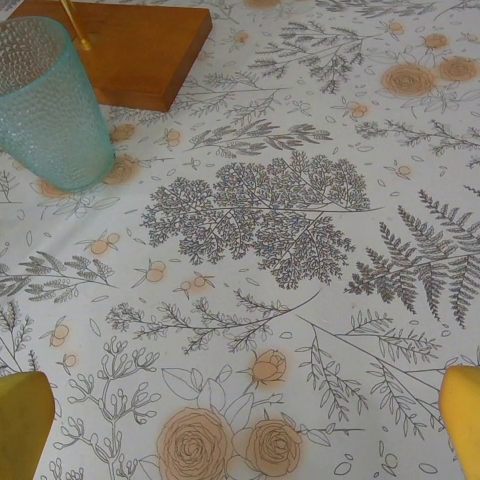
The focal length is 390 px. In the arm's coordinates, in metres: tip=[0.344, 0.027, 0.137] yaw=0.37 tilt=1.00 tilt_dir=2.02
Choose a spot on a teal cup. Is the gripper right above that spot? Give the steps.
Teal cup: at (29, 101)
Where the gripper would land: (273, 437)
Gap right in the picture ≈ -0.119 m
Gap up in the picture ≈ 0.158 m
Picture right, in the arm's axes = (cos(yaw), sin(yaw)) = (cos(0.37), sin(0.37)) = (0.932, 0.362)
Picture up, in the arm's axes = (-sin(yaw), cos(yaw)) = (-0.362, 0.932)
Move = gap right · picture right + gap up · picture up = -0.119 · (0.932, 0.362) + 0.158 · (-0.362, 0.932) = (-0.168, 0.104) m
Target = tip + move = (0.344, 0.027) + (-0.168, 0.104) = (0.176, 0.131) m
Distance to move = √((-0.168)² + 0.104²) = 0.198 m
Lined up (within 0.02 m)? 0.198 ≥ 0.02, so no
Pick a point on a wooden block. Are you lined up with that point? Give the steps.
Wooden block: at (135, 50)
Where the gripper would land: (273, 437)
Gap right in the picture ≈ -0.105 m
Gap up in the picture ≈ 0.308 m
Picture right, in the arm's axes = (cos(yaw), sin(yaw)) = (cos(0.37), sin(0.37)) = (0.932, 0.362)
Picture up, in the arm's axes = (-sin(yaw), cos(yaw)) = (-0.362, 0.932)
Move = gap right · picture right + gap up · picture up = -0.105 · (0.932, 0.362) + 0.308 · (-0.362, 0.932) = (-0.209, 0.249) m
Target = tip + move = (0.344, 0.027) + (-0.209, 0.249) = (0.135, 0.276) m
Distance to move = √((-0.209)² + 0.249²) = 0.325 m
Lined up (within 0.02 m)? 0.325 ≥ 0.02, so no
